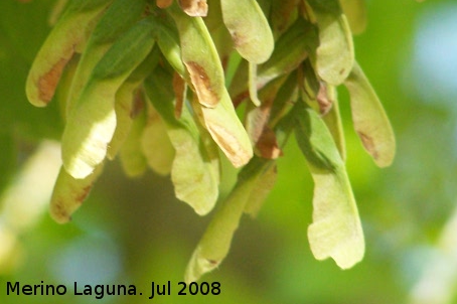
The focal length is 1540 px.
Q: Before I go further, how long is the seed pod at pixel (329, 193), in cm? Use a full sentence.
A: Tip to tip, the seed pod at pixel (329, 193) measures about 3.3 centimeters.
